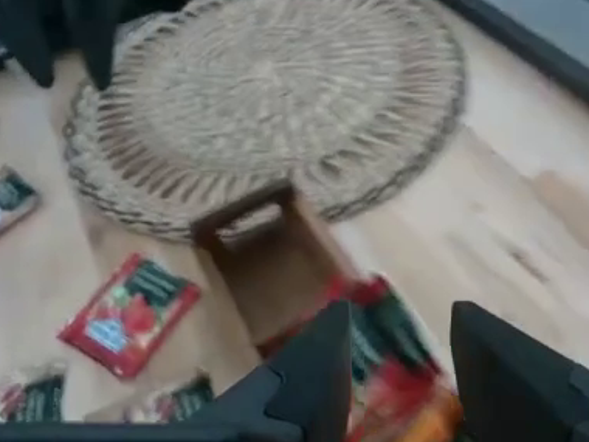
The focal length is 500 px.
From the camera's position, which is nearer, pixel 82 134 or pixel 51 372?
pixel 51 372

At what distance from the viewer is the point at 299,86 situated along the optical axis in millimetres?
466

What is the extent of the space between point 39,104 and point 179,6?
25.1cm

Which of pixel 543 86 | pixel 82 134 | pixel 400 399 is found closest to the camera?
pixel 400 399

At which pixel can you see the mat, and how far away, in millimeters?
(276, 79), 478 millimeters

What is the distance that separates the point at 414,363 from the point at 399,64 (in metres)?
0.316

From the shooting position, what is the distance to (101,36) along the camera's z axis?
26.7 cm

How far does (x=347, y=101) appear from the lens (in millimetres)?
441

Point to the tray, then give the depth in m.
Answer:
(225, 286), 0.300 m

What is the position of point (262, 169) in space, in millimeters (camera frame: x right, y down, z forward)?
(-24, -41, 410)

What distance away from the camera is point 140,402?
0.311m

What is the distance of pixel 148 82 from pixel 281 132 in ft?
0.534

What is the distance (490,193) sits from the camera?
0.361 metres

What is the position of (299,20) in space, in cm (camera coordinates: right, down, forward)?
(0.7, -20.9, 53.3)

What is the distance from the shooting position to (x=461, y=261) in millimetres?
332

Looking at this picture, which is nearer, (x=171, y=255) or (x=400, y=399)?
(x=400, y=399)

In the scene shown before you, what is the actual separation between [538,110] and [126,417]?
1.246 ft

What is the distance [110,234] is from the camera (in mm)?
404

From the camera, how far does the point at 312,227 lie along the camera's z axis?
1.030ft
